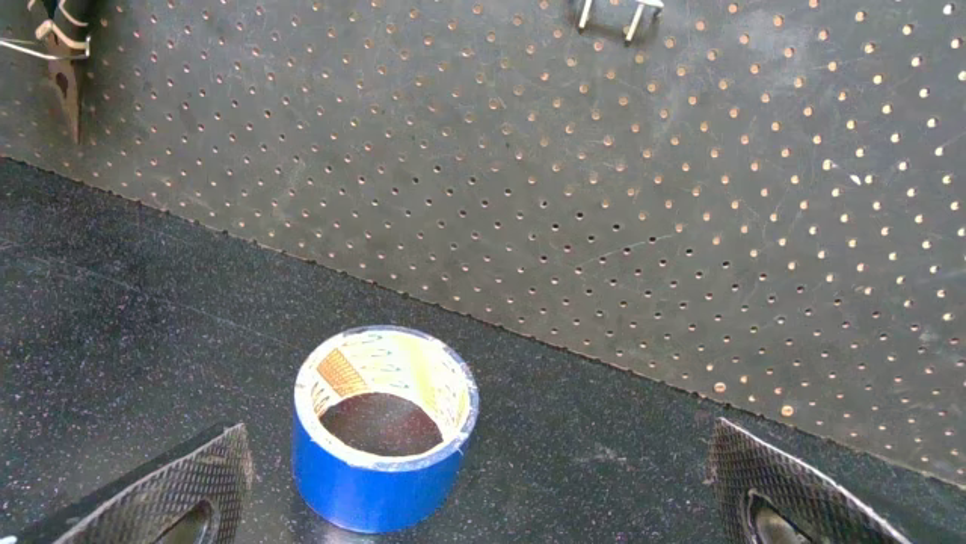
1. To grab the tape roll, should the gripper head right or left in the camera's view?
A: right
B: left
B: left
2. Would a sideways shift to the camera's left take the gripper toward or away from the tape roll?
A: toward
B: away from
A: toward
